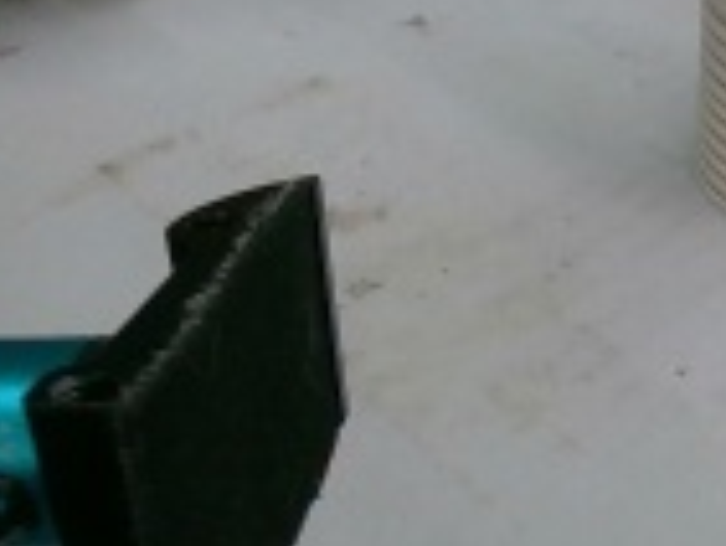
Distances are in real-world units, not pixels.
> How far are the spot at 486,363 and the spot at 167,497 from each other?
7.3 inches.
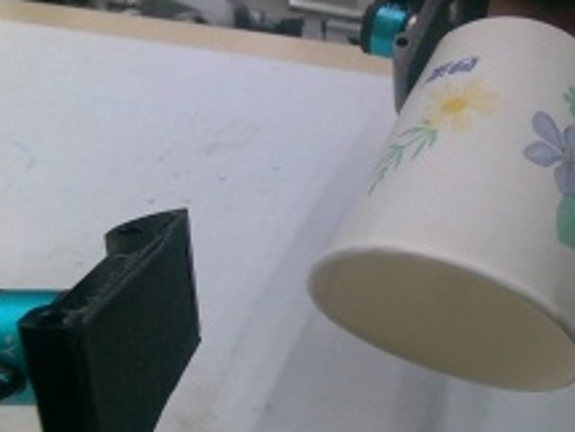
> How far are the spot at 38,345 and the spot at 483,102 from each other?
4.1 inches.
